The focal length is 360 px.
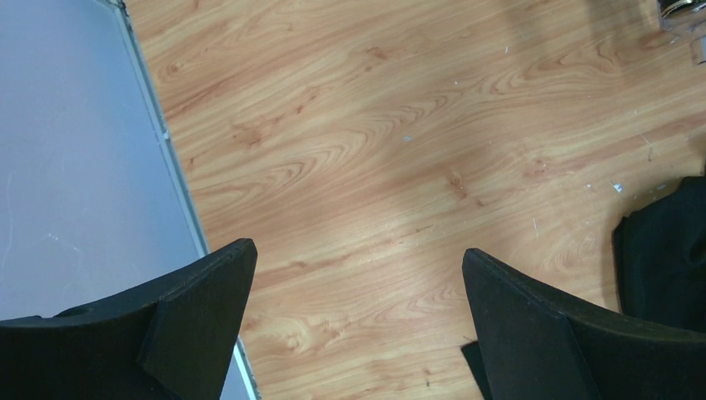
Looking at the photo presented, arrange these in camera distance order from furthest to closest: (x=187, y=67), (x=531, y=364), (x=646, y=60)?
(x=187, y=67)
(x=646, y=60)
(x=531, y=364)

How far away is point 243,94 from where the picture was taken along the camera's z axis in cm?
45.2

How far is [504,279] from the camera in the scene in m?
0.104

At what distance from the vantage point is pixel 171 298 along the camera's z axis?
3.35 inches

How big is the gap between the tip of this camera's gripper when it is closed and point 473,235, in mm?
294

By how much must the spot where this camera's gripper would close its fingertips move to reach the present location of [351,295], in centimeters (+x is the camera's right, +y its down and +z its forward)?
(-0.9, 9.3, 28.9)

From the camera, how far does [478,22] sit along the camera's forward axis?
40.1 centimetres

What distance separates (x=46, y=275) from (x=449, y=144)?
41.6 cm

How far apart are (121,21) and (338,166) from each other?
1.234ft

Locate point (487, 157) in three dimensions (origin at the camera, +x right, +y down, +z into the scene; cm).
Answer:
(14.5, -5.2, 40.6)

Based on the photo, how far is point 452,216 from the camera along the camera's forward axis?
41.5cm

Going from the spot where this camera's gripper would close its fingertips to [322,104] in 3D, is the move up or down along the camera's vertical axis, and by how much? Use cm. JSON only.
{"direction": "up", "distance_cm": 13.8}

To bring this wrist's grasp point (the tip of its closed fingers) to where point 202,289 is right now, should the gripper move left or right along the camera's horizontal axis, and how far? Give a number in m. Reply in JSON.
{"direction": "left", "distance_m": 0.043}

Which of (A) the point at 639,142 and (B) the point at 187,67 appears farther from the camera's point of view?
(B) the point at 187,67

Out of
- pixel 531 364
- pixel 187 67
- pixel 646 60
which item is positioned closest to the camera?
pixel 531 364

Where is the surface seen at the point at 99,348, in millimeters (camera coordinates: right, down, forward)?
(-45, 25, 62)

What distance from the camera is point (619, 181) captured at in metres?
0.383

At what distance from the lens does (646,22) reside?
37.3 cm

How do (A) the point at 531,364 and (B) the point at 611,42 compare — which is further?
(B) the point at 611,42

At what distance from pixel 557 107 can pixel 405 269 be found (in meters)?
0.247

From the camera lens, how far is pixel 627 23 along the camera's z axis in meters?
0.376

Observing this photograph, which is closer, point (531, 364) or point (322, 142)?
point (531, 364)

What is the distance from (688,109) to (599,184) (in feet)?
0.372

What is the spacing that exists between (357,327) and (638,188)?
349 millimetres

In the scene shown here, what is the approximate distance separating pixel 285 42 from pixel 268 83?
5.4 cm

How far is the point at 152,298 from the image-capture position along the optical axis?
8.3cm

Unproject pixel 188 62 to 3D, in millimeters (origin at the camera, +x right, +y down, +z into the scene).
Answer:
(-222, -183, 463)
